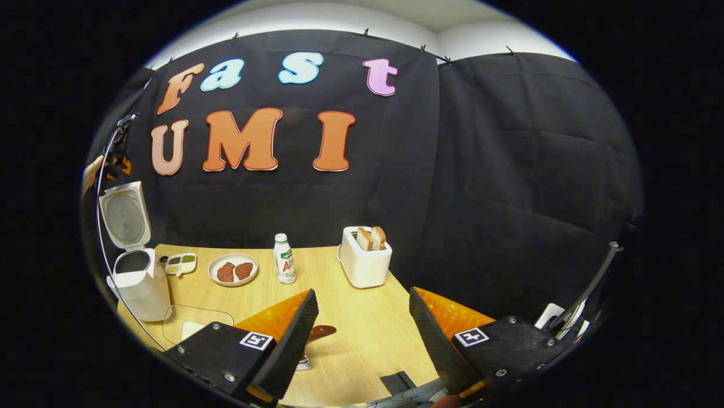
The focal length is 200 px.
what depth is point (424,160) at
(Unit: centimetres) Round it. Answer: ~89 cm.
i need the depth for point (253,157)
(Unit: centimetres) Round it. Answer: ~66 cm.
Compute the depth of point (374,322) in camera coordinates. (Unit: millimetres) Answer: ~405 mm.
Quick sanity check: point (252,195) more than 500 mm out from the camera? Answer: Yep.
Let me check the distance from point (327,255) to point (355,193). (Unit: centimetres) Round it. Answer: ~33 cm.
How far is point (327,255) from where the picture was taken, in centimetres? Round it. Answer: ~76 cm.
